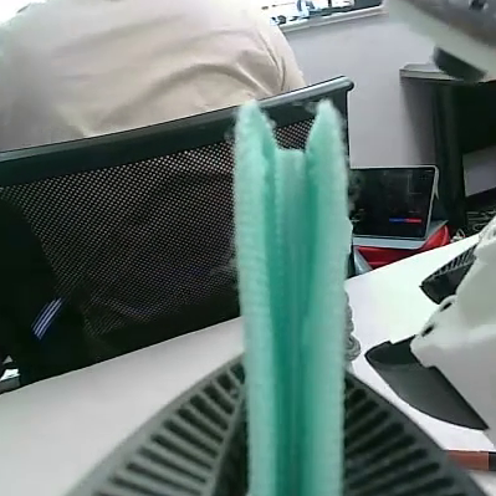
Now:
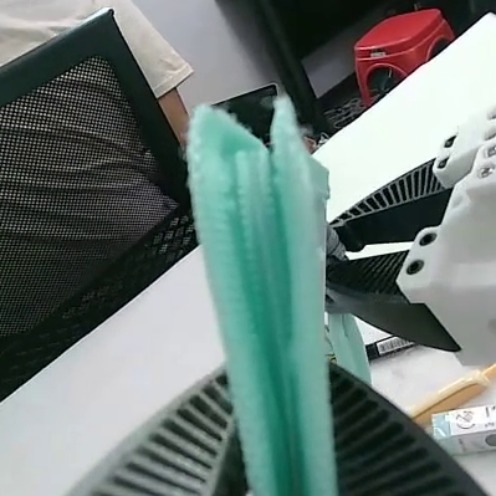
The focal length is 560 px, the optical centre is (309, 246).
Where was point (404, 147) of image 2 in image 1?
out of view
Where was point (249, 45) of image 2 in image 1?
[417, 128]
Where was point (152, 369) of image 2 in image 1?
hidden
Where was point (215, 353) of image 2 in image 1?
hidden
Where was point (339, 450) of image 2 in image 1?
on the gripper
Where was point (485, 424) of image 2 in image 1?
out of view
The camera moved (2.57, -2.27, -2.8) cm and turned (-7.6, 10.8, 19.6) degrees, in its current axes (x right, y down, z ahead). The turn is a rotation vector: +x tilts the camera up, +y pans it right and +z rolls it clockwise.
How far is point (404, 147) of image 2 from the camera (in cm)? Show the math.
In image 1: out of view, so can't triangulate
Depth by eye ≈ 54.8 cm
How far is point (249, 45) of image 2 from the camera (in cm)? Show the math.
In image 1: (417, 128)
Lens distortion: small
Without the rotation = (417, 128) rotated by (7.6, -10.8, -19.6) degrees = (254, 38)
Shift in y = 38 − 45 = -7 px, too small to triangulate
Depth by eye ≈ 239.2 cm
